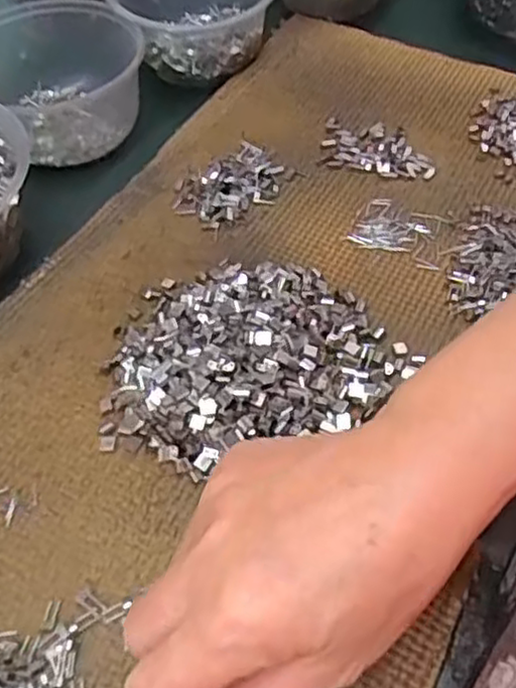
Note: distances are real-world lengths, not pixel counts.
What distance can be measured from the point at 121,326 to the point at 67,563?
118mm

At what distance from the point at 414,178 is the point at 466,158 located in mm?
38

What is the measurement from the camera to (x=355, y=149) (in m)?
0.429

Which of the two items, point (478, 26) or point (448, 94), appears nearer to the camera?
point (448, 94)

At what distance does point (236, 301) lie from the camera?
352 mm

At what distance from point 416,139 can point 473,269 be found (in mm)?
112

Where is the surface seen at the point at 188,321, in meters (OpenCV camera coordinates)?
(-0.033, -0.011, 0.353)

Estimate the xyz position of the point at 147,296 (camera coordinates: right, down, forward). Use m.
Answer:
(-0.057, -0.025, 0.381)

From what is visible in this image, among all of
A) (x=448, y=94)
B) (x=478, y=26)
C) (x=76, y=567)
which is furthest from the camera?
(x=478, y=26)

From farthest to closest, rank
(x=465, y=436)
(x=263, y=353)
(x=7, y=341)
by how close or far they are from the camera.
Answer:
1. (x=7, y=341)
2. (x=263, y=353)
3. (x=465, y=436)

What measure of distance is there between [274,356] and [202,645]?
0.144m

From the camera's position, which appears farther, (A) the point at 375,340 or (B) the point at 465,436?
(A) the point at 375,340

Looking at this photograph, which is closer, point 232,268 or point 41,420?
point 41,420

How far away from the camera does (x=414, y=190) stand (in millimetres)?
406

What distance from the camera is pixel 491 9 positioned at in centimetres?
49.0

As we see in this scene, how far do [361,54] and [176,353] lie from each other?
0.276 m

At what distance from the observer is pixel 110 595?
0.293m

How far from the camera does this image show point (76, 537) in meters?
0.308

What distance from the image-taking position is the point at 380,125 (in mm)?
439

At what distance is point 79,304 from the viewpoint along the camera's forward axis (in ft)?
1.254

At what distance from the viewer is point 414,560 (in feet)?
0.713

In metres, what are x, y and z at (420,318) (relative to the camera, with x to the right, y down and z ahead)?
(0.082, -0.013, 0.357)

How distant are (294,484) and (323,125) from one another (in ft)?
0.919
